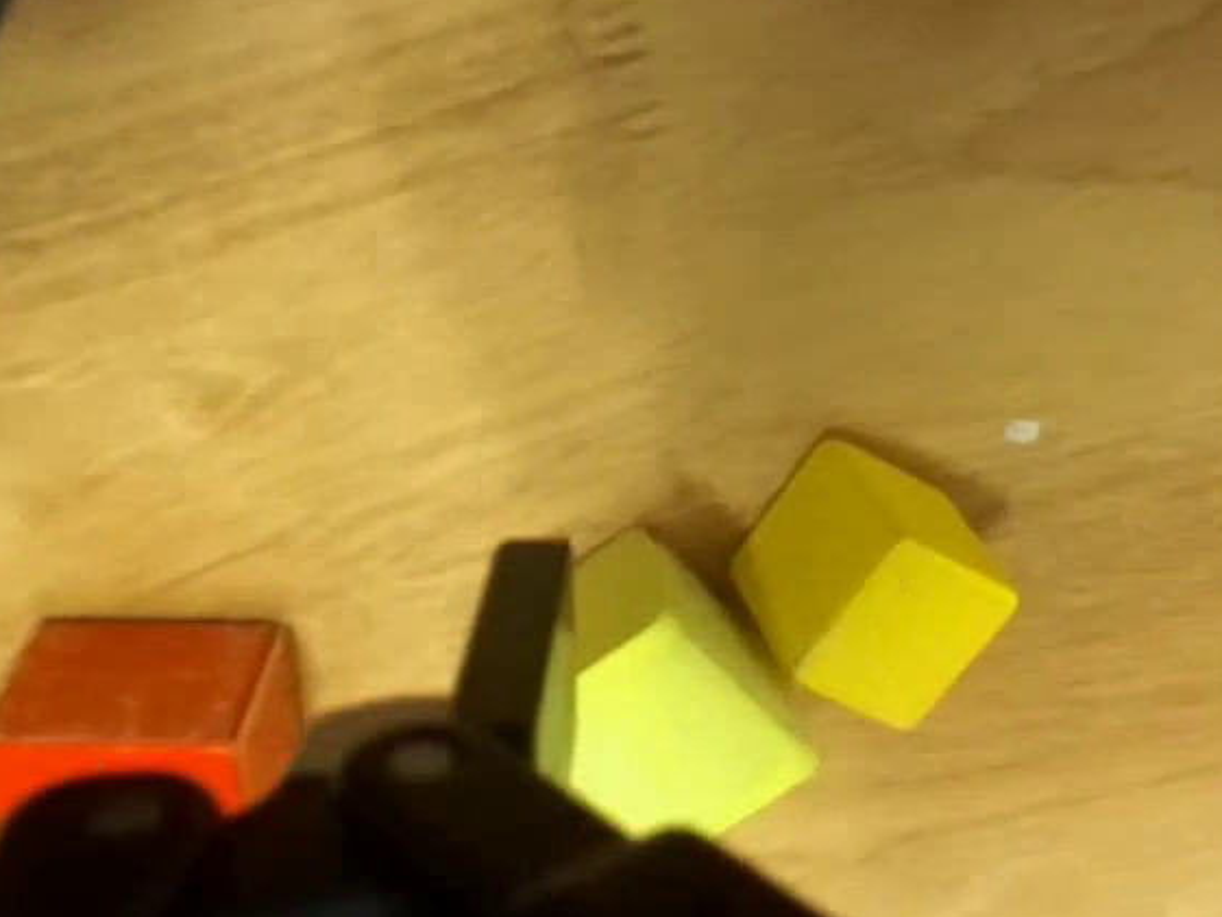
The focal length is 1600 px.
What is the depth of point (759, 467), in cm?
22.5
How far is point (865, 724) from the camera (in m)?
0.251
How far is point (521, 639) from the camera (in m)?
0.133
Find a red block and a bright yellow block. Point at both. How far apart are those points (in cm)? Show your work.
Red block: at (140, 693), depth ≈ 22.4 cm
Bright yellow block: at (874, 591), depth ≈ 21.1 cm
Gap in the image plane ≈ 10.3 cm
Depth gap = 22.4 − 21.1 = 1.3 cm
Straight-line distance = √(gap in the image plane² + depth gap²) = √(10.3² + 1.3²) = 10.4 cm
